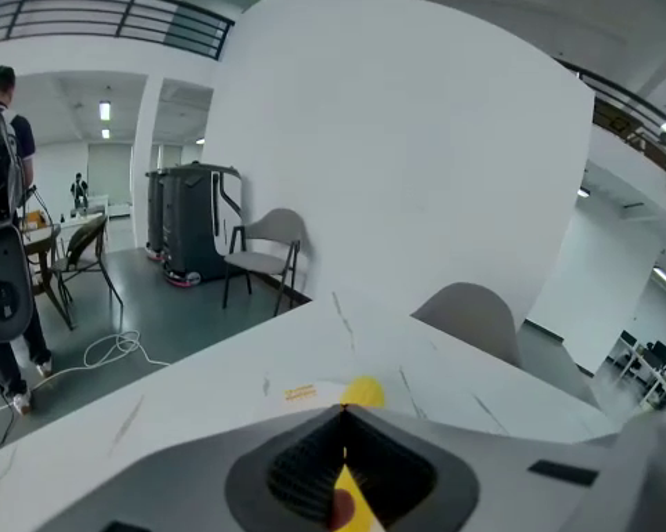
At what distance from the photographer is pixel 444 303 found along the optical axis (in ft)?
2.055

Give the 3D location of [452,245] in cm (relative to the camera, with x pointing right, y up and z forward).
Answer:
(67.5, 13.5, 110.0)

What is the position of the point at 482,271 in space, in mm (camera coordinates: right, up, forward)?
(828, -5, 1012)

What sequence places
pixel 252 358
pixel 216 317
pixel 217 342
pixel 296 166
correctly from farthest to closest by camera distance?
1. pixel 296 166
2. pixel 216 317
3. pixel 217 342
4. pixel 252 358

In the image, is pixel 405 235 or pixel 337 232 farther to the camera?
pixel 337 232

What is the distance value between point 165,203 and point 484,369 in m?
2.352

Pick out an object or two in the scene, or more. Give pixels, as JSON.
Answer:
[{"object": "cob", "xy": [365, 394]}]

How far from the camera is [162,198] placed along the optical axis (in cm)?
194.4

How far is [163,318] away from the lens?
1260 millimetres

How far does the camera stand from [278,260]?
155.6 cm

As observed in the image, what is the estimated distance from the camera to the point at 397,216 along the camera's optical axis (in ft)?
4.180

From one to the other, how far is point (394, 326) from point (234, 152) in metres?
2.627

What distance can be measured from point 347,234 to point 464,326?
1.062 m

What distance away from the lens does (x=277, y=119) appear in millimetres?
1757

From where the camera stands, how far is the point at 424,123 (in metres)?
1.089

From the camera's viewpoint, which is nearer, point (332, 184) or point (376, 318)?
point (376, 318)

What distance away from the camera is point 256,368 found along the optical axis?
0.742ft

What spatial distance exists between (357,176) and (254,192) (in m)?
1.150
